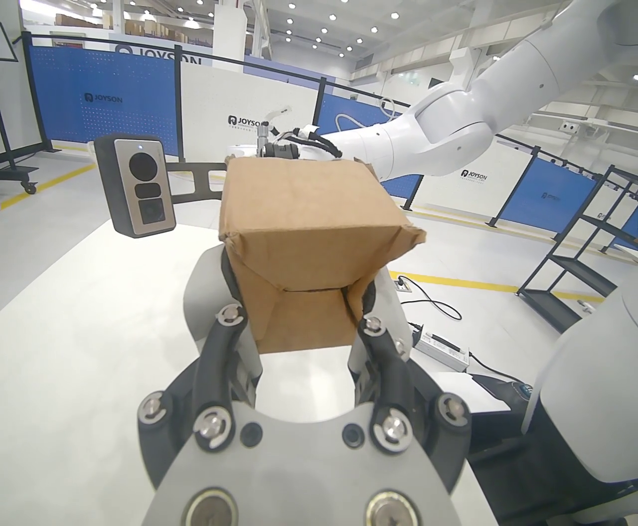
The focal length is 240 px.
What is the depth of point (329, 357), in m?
0.35
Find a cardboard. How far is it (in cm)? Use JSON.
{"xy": [309, 232], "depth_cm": 8.8}
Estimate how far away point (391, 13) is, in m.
4.09
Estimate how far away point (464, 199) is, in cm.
332.9
